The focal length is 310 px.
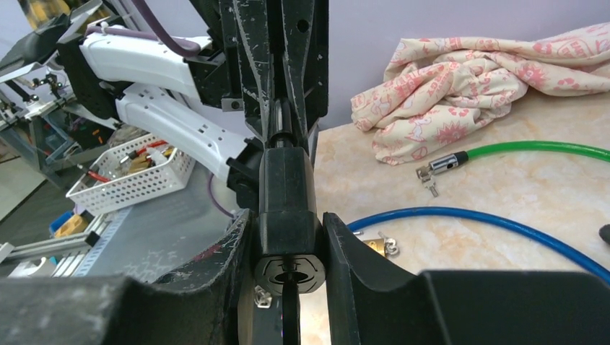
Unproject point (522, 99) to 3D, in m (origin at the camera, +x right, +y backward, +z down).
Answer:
(0.389, -0.554, -0.130)

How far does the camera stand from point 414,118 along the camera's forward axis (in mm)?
552

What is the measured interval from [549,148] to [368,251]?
494mm

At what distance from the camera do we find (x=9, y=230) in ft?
9.226

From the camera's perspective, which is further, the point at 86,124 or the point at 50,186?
the point at 50,186

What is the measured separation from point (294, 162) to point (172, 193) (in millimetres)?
696

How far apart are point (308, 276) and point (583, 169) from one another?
0.473 meters

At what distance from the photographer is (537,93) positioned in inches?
21.69

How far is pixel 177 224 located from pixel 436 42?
62.0 centimetres

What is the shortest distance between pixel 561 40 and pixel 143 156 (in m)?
0.944

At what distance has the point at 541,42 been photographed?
19.52 inches

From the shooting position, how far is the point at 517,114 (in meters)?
0.532

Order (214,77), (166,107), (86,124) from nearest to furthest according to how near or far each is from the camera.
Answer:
(214,77), (166,107), (86,124)

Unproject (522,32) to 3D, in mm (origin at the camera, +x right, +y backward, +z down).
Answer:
(419, -597, -271)

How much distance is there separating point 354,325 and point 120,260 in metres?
0.683

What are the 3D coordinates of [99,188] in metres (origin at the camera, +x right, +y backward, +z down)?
(-0.480, -0.724, 0.036)

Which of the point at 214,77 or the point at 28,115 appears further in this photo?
the point at 28,115

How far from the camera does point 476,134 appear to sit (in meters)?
0.529

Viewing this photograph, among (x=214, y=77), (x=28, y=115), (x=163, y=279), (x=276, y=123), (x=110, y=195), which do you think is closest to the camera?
(x=163, y=279)

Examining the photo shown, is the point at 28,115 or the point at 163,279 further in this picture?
the point at 28,115

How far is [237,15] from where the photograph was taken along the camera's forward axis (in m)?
0.182

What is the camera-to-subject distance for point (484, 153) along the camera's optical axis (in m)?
0.485

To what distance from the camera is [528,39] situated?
1.983ft
